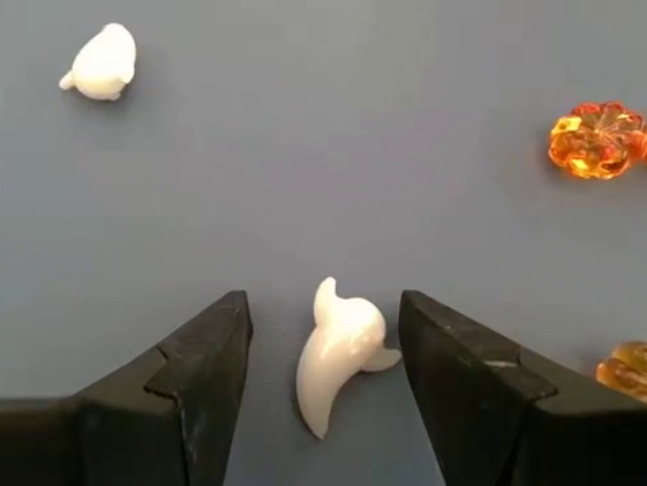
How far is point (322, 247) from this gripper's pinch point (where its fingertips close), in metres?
0.019

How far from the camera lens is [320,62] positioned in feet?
0.457

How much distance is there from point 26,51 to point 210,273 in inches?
3.72

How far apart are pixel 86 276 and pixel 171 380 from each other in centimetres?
5.9

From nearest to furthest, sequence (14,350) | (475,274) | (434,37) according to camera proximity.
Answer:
1. (14,350)
2. (475,274)
3. (434,37)

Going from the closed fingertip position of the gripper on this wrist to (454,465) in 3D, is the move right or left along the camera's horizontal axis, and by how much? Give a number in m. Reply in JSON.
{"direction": "right", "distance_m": 0.024}

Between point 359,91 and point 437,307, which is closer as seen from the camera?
point 437,307

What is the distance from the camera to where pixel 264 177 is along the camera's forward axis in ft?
0.401

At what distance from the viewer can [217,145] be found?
0.124 m

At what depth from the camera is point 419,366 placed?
0.095m

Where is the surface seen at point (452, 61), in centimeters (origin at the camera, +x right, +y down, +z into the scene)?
(4.1, -5.9, 14.6)

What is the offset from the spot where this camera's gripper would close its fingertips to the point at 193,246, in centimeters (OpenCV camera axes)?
(-3.3, -1.7, 0.3)

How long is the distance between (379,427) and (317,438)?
0.58 inches

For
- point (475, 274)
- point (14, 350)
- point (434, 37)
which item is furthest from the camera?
point (434, 37)

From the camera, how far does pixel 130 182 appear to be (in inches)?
4.58

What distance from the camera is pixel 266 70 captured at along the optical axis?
0.136 m

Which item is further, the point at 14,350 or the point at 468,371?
the point at 14,350

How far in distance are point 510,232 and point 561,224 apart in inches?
0.62

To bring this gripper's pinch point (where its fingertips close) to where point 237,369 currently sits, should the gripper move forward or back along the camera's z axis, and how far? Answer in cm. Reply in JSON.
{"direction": "back", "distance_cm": 2.3}

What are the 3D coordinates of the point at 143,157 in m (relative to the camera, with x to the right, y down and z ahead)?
(-0.051, -0.024, 0.120)

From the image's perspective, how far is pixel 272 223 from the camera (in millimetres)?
118

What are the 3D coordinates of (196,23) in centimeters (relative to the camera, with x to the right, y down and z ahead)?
(-4.2, -7.2, 13.9)

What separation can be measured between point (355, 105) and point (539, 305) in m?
0.076

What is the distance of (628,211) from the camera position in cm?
13.5

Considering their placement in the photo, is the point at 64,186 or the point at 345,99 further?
the point at 345,99

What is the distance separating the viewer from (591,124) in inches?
5.18

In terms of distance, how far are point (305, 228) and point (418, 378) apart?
4.7 centimetres
